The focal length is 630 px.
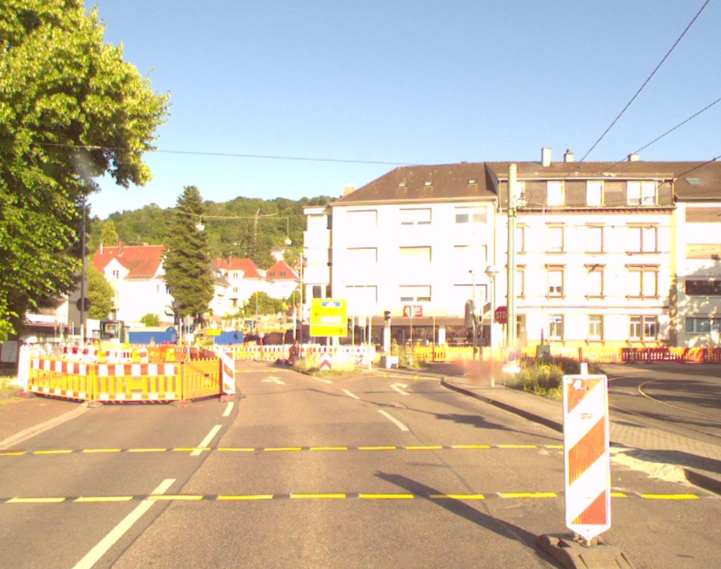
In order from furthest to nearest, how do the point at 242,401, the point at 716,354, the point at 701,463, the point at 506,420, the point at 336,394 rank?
the point at 716,354
the point at 336,394
the point at 242,401
the point at 506,420
the point at 701,463

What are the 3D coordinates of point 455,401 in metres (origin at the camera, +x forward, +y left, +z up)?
(15.26, -2.28, -2.86)

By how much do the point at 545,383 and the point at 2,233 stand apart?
47.9 feet

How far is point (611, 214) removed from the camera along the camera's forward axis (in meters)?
48.7

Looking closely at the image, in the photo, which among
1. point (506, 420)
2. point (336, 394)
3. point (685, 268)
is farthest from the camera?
point (685, 268)

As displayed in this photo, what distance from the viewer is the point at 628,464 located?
7609 millimetres

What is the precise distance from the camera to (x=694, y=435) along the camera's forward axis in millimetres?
10741

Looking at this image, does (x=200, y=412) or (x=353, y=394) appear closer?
(x=200, y=412)

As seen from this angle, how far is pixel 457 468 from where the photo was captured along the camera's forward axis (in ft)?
24.3

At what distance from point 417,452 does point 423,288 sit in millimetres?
41036

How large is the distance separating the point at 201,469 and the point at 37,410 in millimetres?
8124

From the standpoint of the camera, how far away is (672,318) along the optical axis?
157ft

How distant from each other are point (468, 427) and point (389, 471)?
4008mm

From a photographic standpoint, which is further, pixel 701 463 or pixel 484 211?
pixel 484 211

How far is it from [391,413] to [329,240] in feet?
128

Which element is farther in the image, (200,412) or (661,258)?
(661,258)

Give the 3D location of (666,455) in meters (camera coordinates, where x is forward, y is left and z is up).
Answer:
(7.80, -3.76, -2.10)

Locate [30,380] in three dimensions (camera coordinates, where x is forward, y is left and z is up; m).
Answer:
(15.53, 8.48, -2.43)

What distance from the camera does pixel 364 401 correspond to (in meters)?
15.6

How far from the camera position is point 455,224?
49340mm

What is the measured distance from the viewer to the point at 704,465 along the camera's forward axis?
7.12 metres

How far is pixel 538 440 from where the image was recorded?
9.48m

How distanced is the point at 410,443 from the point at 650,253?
147 feet
